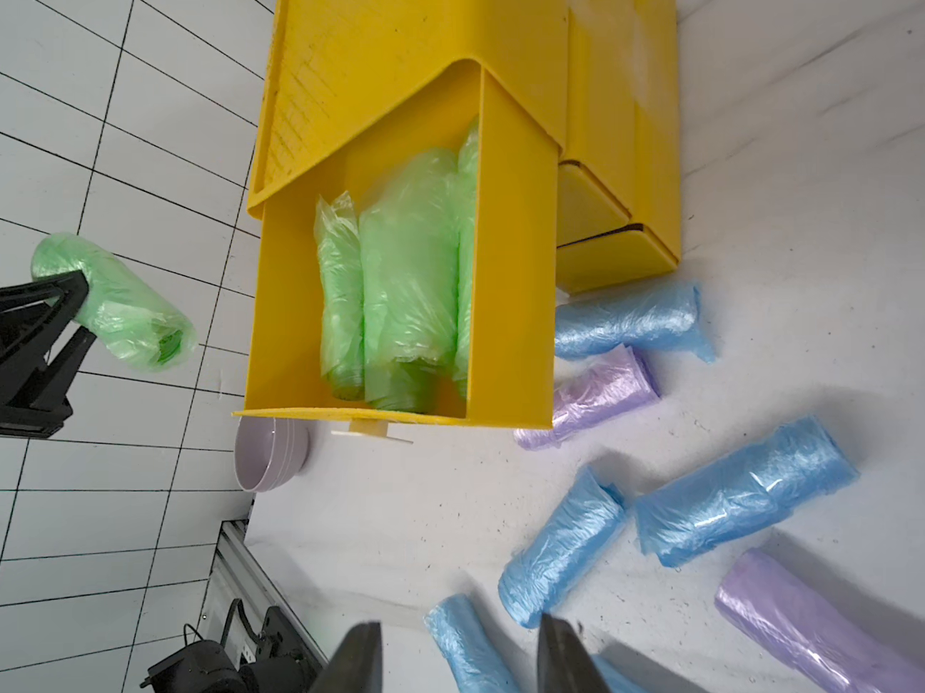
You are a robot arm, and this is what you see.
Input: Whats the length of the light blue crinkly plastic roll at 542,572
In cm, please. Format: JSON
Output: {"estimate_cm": 11.2}
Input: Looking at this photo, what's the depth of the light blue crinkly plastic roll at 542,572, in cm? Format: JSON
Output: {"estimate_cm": 32.7}
